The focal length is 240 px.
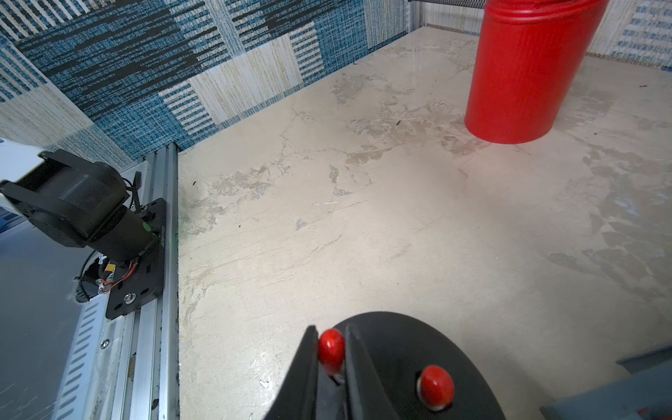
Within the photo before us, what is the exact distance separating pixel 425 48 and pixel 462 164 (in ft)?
1.278

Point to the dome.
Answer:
(468, 363)

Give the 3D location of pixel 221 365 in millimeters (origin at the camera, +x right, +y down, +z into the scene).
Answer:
(-112, 148, 238)

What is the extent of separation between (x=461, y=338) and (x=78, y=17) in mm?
734

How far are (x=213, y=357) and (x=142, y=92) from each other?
54.8 cm

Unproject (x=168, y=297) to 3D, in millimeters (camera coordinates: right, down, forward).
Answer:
(-214, 109, 307)

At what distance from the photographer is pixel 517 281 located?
0.217 metres

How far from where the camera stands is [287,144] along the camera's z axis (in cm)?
45.6

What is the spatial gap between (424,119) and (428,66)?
186 mm

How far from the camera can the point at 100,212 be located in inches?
11.27

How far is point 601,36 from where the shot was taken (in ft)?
1.262

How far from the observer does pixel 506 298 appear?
211 mm

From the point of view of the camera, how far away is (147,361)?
0.860 ft

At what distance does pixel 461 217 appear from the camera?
0.270 metres

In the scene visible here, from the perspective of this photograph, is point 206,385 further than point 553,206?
No

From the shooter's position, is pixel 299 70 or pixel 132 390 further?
pixel 299 70

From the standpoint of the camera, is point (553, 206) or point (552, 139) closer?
point (553, 206)

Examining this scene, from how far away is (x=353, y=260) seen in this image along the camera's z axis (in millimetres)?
270
